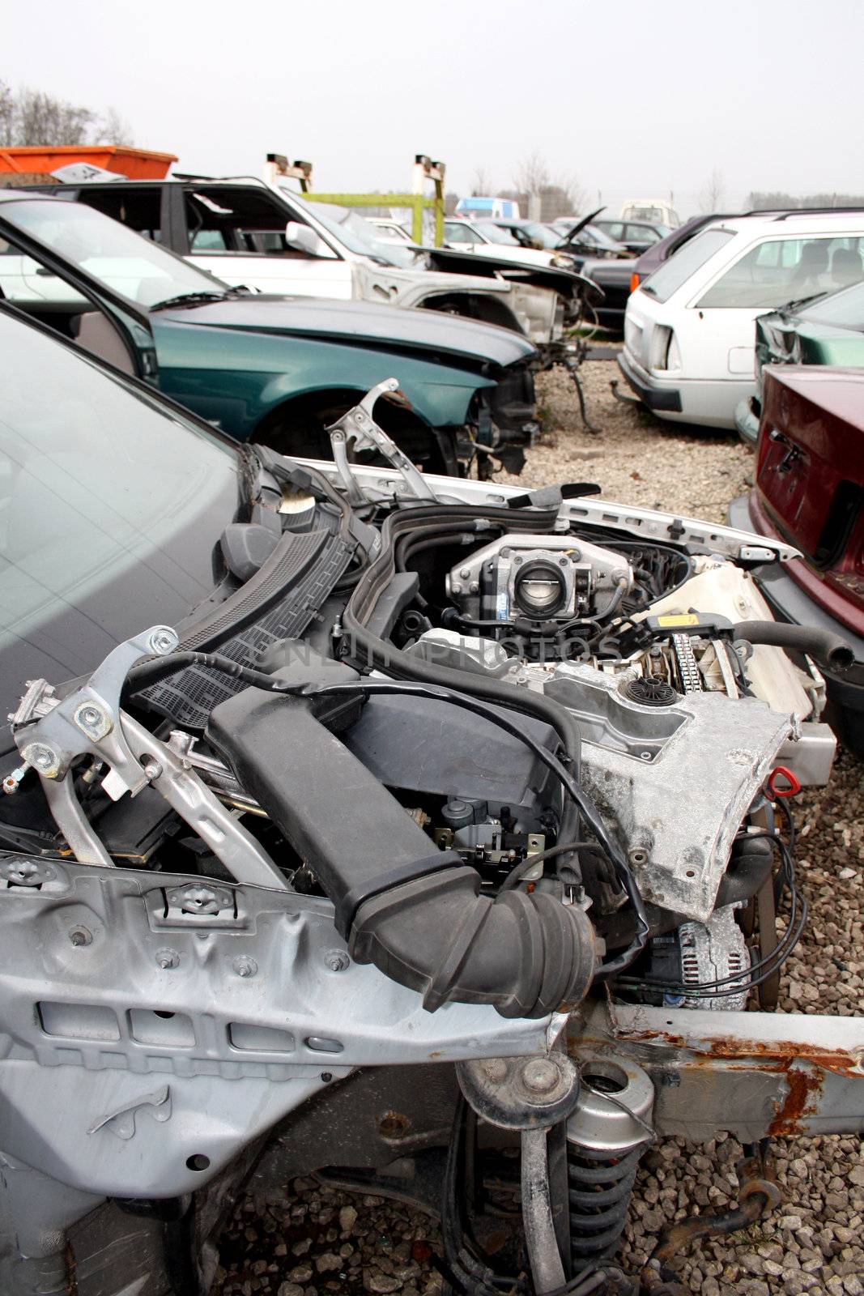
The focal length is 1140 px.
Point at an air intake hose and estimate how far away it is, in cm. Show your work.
Location: (401, 871)
Edge pixels: (214, 712), (556, 1008)
Apparent span = √((556 - 214)² + (1008 - 712)²) = 452 px
Physical span ≈ 46.7 cm
Depth = focal length × physical span / apparent span = 1140 × 46.7 / 452 = 117.8 cm
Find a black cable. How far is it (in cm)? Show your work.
Location: (446, 695)
Edge pixels: (166, 656), (640, 893)
Apparent span = √((640 - 166)² + (893 - 656)²) = 530 px
Physical span ≈ 63.8 cm
Depth = focal length × physical span / apparent span = 1140 × 63.8 / 530 = 137.2 cm
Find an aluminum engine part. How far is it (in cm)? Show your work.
Location: (669, 777)
Edge pixels: (570, 662), (728, 857)
Apparent span = √((728 - 570)² + (857 - 662)²) = 251 px
Physical span ≈ 32.0 cm
Depth = focal length × physical span / apparent span = 1140 × 32.0 / 251 = 145.3 cm
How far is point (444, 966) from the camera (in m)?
1.120
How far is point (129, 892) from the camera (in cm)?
127.7
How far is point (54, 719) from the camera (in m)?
1.259
